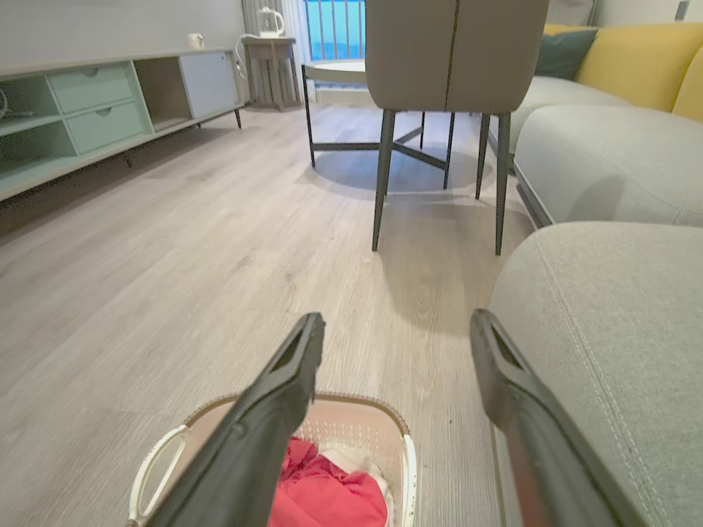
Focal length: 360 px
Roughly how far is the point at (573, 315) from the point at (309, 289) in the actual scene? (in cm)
71.7
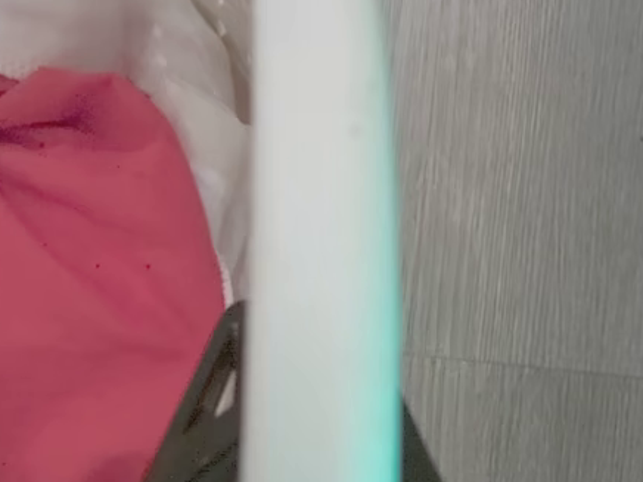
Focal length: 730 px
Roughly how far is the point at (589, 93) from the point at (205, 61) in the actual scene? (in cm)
25.3
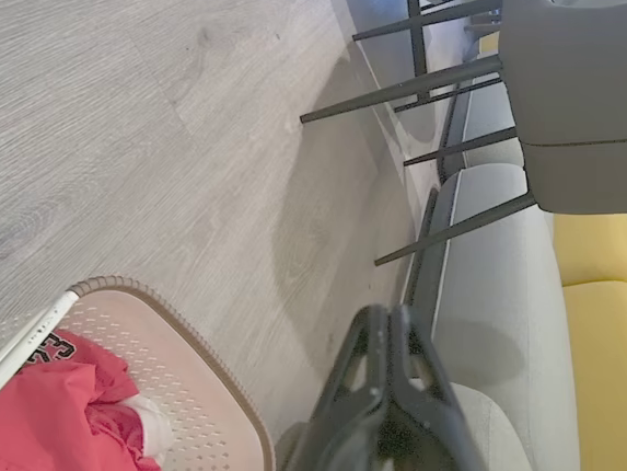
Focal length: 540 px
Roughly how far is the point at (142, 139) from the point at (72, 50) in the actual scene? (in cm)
12.3
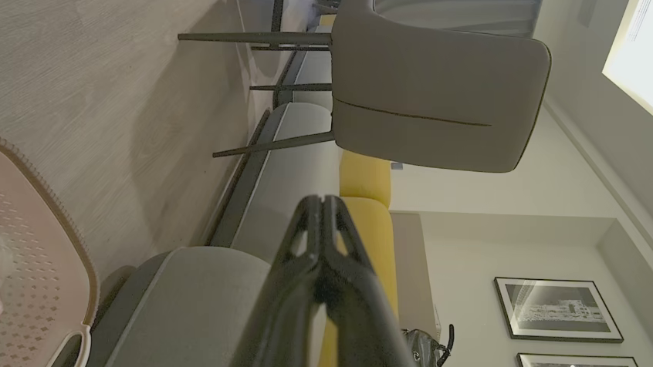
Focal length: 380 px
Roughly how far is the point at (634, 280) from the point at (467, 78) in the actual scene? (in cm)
221.4
